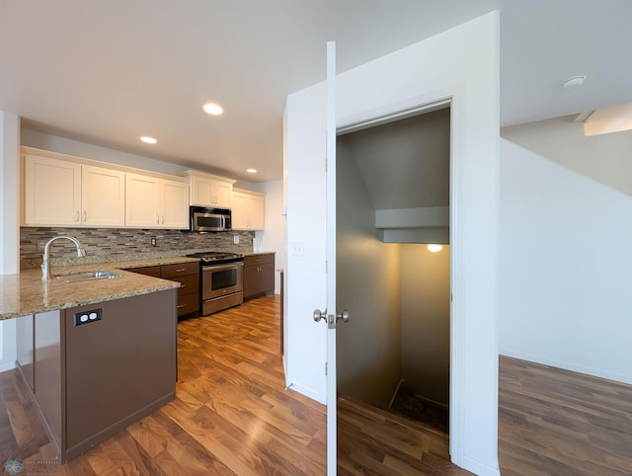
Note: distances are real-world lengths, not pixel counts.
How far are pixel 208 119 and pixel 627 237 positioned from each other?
13.4ft

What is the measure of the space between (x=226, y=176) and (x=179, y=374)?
3.65 m

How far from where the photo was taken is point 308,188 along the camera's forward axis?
1872 millimetres

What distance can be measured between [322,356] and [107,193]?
10.7 ft

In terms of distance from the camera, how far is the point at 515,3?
1.13m

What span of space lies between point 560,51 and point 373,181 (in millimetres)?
1482

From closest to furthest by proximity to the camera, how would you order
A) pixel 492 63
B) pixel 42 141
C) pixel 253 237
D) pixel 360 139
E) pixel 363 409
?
pixel 492 63
pixel 363 409
pixel 360 139
pixel 42 141
pixel 253 237

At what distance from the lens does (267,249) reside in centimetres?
525

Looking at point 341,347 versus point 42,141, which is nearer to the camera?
point 341,347

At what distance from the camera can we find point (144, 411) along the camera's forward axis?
1669 mm

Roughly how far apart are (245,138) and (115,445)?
2880mm

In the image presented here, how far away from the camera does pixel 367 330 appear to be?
2.52m

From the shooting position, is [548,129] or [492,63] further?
[548,129]

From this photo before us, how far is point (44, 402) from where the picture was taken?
5.01 feet

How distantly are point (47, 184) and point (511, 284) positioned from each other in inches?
202

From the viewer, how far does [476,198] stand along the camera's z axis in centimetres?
122

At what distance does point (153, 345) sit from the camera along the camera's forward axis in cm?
174

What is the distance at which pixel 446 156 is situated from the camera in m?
2.02

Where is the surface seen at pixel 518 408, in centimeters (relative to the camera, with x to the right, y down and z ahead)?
(156, 131, 179)

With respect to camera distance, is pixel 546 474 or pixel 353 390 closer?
pixel 546 474

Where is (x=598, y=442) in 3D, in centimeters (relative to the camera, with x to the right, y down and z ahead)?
(180, 130, 148)

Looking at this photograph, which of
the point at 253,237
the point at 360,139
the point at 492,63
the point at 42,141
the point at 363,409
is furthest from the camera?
the point at 253,237

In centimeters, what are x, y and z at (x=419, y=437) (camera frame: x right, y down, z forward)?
(68, 131, 153)
